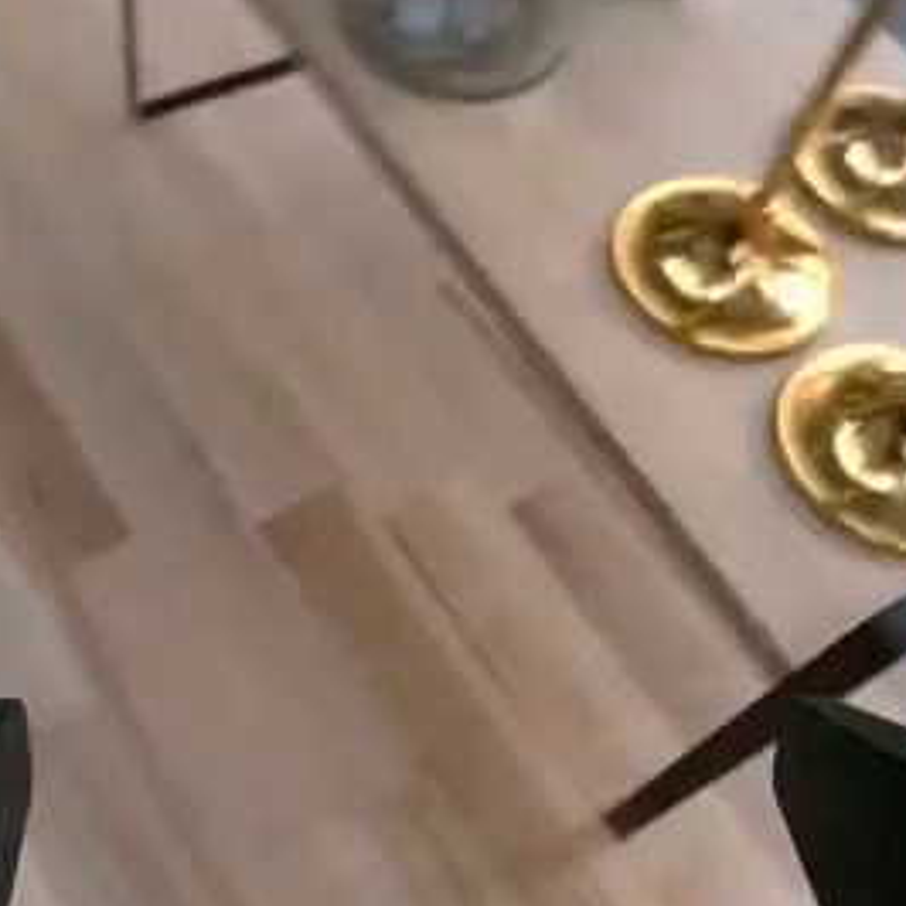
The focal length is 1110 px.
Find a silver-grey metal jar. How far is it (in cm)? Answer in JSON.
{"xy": [454, 5], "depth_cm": 32.9}
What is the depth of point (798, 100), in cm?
37.1
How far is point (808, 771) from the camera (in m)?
0.101
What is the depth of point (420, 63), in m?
0.350
